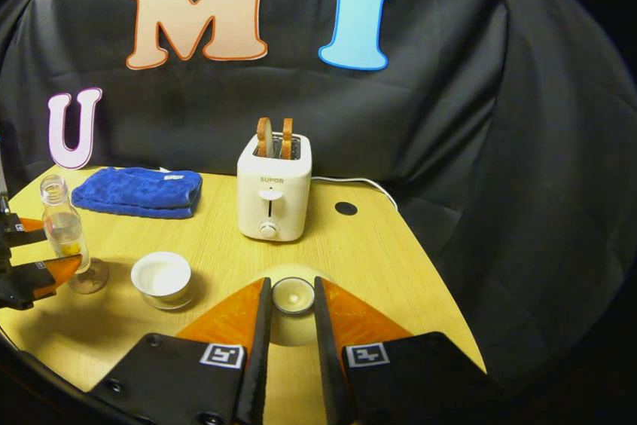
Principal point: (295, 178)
1. Give the toaster's coordinates in the camera frame, in centimeters, with axes x forward, y left, z up.
(36.5, 3.4, 0.3)
